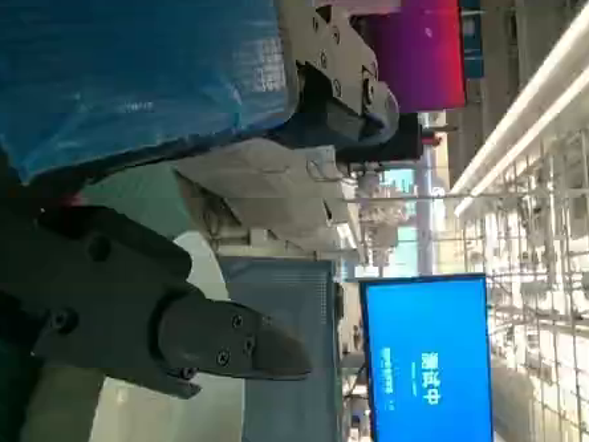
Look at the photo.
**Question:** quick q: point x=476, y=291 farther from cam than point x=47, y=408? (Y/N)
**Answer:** Y

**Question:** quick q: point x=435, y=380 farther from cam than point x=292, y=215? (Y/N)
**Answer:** N

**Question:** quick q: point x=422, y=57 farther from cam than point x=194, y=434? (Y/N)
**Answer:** Y

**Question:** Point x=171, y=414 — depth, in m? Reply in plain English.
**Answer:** Somewhere near 0.44 metres.

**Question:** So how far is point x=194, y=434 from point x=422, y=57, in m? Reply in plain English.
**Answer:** They're about 1.54 metres apart.

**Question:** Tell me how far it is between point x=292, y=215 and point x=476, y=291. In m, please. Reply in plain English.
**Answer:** ~1.83 metres

